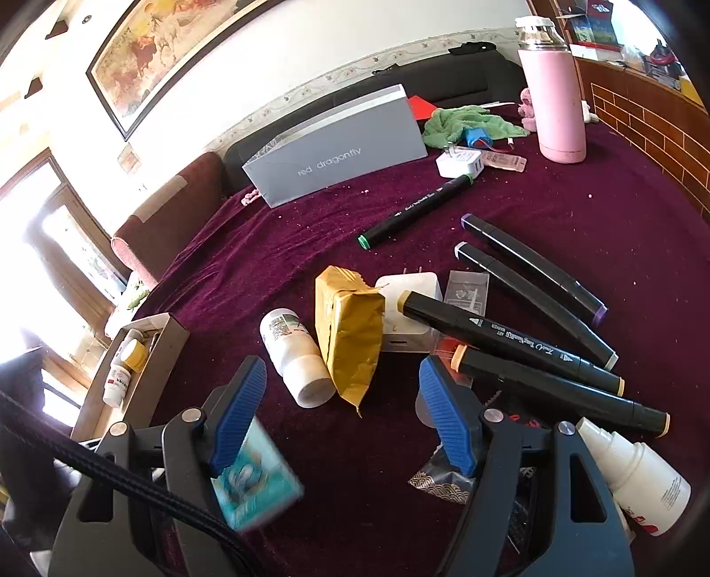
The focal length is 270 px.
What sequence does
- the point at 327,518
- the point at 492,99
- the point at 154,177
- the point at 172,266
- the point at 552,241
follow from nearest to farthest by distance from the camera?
the point at 327,518, the point at 552,241, the point at 172,266, the point at 492,99, the point at 154,177

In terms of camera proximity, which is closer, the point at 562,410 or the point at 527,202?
the point at 562,410

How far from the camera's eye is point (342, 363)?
0.482 ft

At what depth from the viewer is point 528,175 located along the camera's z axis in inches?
9.01

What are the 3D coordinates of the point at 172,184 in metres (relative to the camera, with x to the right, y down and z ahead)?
(-0.993, -0.633, 1.300)

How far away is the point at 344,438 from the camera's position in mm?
147

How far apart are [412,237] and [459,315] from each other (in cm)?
12.8

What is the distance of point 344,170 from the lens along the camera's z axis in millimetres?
384

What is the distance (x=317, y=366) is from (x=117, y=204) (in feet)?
10.467

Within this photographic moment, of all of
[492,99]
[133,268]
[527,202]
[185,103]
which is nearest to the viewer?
[527,202]

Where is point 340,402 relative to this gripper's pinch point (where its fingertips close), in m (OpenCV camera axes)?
(-0.002, 0.034, 0.036)

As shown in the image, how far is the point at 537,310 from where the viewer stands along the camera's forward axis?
0.136 m

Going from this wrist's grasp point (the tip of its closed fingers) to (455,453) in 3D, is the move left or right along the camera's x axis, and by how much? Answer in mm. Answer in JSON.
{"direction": "right", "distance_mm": 33}

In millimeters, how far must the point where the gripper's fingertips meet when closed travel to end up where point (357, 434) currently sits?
51

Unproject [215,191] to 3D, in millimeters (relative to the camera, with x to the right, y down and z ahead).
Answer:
(-817, -650, 1566)

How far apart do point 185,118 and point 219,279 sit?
184.5cm

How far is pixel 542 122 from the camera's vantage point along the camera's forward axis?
204 mm

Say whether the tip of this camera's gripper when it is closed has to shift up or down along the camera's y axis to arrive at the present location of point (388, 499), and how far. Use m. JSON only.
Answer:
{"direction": "down", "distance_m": 0.071}

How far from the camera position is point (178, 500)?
4.0 centimetres

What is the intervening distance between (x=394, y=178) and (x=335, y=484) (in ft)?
1.131

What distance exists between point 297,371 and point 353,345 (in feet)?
0.142

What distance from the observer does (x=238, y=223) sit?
1.609 feet

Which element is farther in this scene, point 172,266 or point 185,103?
point 185,103

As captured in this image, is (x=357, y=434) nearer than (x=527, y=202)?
Yes

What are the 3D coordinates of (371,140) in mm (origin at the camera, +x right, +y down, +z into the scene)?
(43, -211, 341)

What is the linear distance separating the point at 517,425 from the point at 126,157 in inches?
110.54

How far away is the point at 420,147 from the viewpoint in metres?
0.336
